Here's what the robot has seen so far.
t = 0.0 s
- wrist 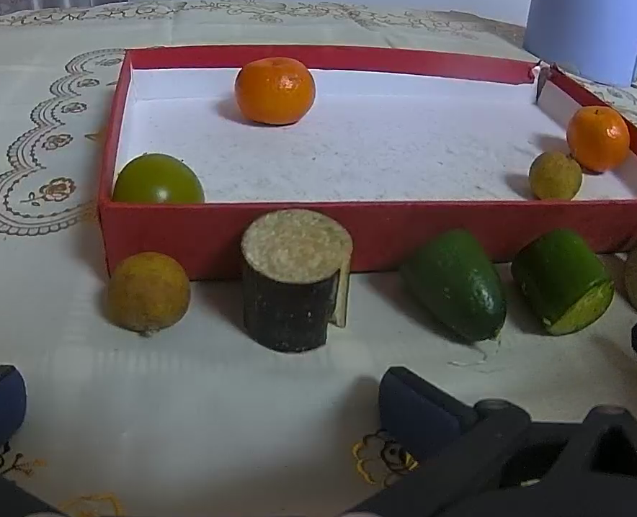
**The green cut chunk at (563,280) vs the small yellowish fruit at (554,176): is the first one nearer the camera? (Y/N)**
Y.

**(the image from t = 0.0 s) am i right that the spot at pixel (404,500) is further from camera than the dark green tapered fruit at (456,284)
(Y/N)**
N.

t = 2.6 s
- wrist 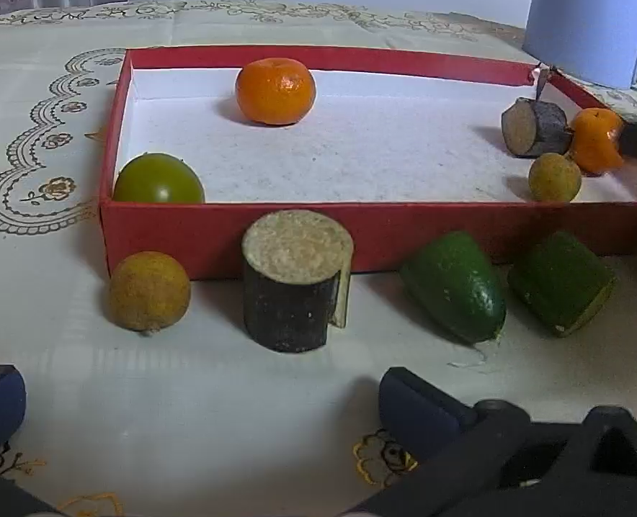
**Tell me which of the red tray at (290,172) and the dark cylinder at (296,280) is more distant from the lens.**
The red tray.

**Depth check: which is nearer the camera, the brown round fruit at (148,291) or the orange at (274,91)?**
The brown round fruit.

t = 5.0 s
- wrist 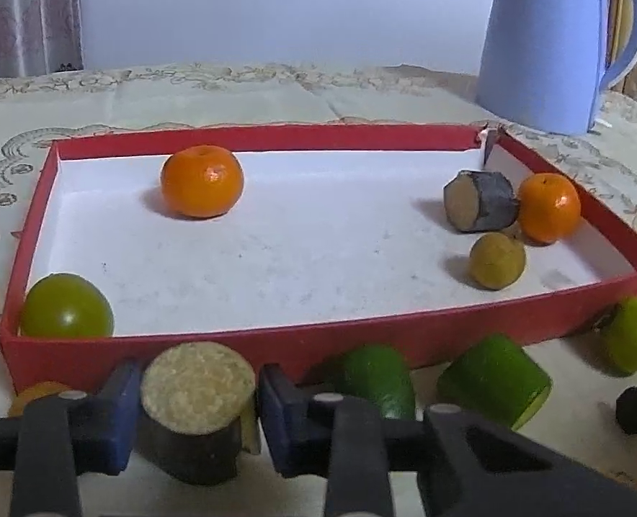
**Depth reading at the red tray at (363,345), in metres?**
0.187 metres.

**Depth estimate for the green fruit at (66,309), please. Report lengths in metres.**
0.172 metres.

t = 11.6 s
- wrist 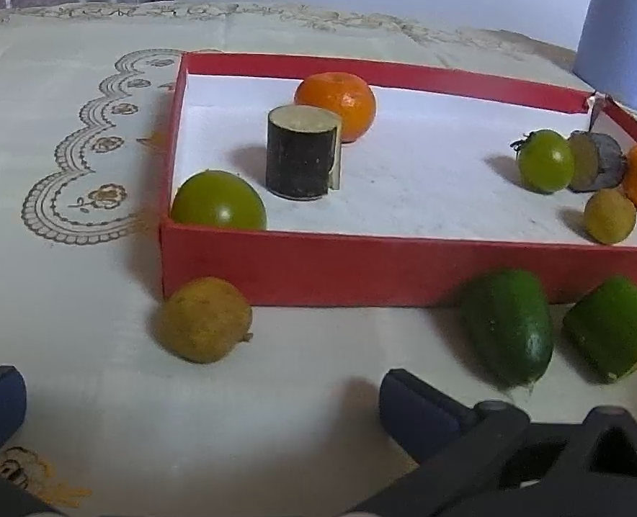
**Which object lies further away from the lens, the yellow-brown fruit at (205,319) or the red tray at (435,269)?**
The red tray.

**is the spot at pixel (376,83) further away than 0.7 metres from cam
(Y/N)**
N.

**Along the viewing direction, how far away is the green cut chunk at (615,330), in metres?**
0.177 metres.

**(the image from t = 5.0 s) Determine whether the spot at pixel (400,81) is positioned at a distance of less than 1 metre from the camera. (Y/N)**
Y.

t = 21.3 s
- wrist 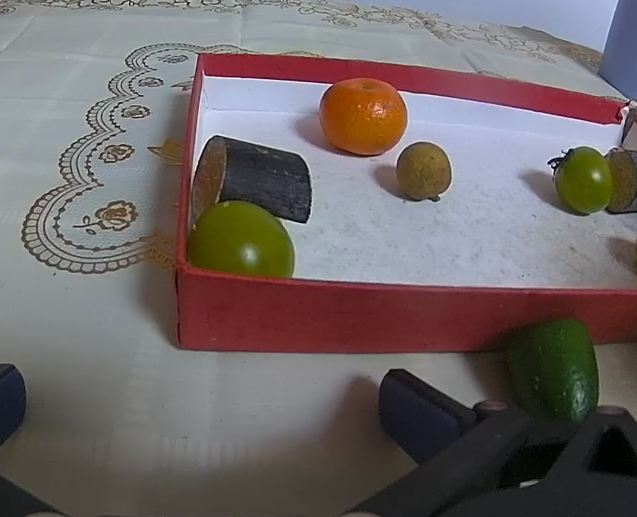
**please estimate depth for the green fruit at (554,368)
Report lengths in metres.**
0.155 metres.

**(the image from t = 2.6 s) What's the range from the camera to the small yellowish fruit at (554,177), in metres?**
0.264 metres.

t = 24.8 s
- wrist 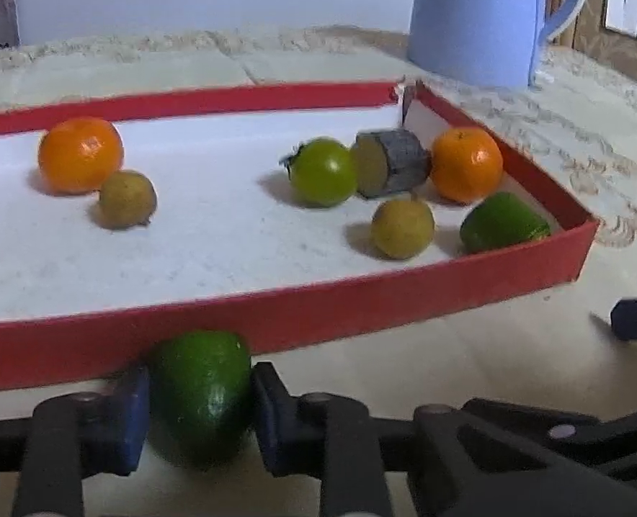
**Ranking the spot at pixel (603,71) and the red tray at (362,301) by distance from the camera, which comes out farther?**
The spot at pixel (603,71).

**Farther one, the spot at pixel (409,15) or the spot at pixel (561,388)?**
The spot at pixel (409,15).

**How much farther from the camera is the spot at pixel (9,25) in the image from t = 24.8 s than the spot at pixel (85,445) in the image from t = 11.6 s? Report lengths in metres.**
0.958 metres.

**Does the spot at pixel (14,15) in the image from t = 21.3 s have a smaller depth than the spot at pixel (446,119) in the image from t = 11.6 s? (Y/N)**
N.

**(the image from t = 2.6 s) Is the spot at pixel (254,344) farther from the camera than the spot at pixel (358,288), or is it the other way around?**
The spot at pixel (358,288).

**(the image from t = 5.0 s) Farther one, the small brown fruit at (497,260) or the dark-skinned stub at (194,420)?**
The small brown fruit.

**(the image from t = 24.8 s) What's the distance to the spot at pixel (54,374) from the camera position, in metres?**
0.158 metres.

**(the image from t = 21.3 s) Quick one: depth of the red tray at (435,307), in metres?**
0.160 metres.

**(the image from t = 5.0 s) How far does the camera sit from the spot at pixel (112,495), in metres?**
0.147 metres.

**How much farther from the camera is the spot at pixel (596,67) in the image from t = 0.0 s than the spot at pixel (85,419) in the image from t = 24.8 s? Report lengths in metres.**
0.442 metres.

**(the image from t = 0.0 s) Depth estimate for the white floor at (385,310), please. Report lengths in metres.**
0.196 metres.

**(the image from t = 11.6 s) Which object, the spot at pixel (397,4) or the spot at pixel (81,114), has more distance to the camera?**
The spot at pixel (397,4).

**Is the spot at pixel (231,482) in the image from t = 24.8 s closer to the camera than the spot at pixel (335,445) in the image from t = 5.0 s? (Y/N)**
N.

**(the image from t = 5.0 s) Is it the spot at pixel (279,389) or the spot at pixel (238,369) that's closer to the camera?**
The spot at pixel (279,389).

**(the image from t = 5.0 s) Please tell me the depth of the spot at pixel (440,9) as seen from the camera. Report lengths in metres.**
1.103 metres.

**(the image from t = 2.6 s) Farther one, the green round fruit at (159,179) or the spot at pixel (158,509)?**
The green round fruit at (159,179).

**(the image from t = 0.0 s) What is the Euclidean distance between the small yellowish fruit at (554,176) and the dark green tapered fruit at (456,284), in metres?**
0.126 metres.

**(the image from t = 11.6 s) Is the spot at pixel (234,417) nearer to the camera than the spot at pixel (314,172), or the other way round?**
The spot at pixel (234,417).

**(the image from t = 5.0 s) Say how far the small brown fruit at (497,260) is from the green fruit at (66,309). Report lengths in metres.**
0.200 metres.

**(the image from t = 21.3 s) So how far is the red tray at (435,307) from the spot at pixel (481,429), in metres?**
0.071 metres.

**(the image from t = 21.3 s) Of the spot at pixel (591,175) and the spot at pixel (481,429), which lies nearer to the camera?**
The spot at pixel (481,429).

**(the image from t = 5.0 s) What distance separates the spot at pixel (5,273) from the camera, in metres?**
0.236 metres.

